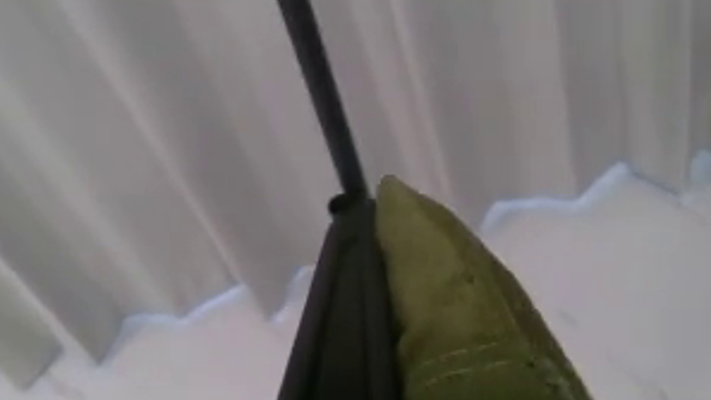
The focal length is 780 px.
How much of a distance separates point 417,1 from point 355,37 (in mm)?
115

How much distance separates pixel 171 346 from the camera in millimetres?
1508

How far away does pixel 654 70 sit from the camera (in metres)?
1.372

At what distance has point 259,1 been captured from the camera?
1.159 meters

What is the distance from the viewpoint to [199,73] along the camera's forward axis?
4.057ft

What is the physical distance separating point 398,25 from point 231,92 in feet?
0.961

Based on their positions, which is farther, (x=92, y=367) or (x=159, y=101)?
(x=92, y=367)

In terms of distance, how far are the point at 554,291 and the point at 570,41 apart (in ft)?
1.445

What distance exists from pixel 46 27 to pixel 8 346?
669 millimetres

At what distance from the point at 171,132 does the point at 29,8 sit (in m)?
0.278

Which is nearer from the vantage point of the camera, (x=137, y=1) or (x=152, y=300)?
(x=137, y=1)

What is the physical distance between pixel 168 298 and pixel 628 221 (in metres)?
0.896

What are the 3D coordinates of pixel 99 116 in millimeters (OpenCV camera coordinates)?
(-405, -131, 1211)

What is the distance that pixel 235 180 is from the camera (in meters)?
1.364

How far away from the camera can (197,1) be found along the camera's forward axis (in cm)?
116.6

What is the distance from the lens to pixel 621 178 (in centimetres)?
155.3

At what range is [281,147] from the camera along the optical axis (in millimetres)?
1364

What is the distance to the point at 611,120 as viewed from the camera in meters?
1.455

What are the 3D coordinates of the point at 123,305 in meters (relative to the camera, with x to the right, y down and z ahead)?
(-0.468, 0.214, 1.527)

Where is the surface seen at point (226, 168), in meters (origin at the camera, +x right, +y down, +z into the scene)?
(-0.225, -0.052, 1.338)

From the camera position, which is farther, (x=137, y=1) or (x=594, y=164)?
(x=594, y=164)
